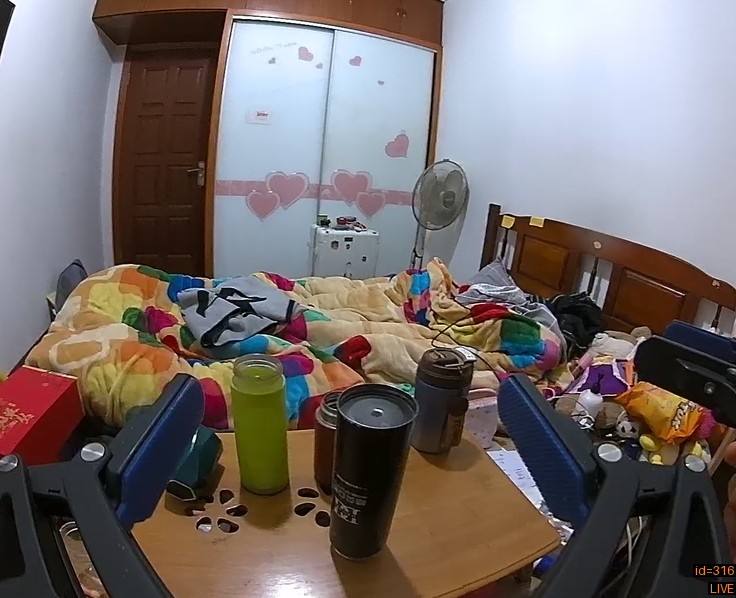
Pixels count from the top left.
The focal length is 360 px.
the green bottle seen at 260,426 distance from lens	36 centimeters.
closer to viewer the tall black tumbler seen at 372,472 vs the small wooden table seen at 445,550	The tall black tumbler.
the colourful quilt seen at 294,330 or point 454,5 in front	The colourful quilt seen at 294,330.
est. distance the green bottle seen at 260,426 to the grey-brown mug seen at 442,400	25 centimeters.
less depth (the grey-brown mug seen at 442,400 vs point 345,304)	The grey-brown mug seen at 442,400.
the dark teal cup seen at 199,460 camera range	36 centimeters.
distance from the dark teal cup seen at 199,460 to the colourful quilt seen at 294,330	62 centimeters.
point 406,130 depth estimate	232 centimeters.
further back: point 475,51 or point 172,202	Point 172,202.
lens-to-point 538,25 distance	130 centimeters.
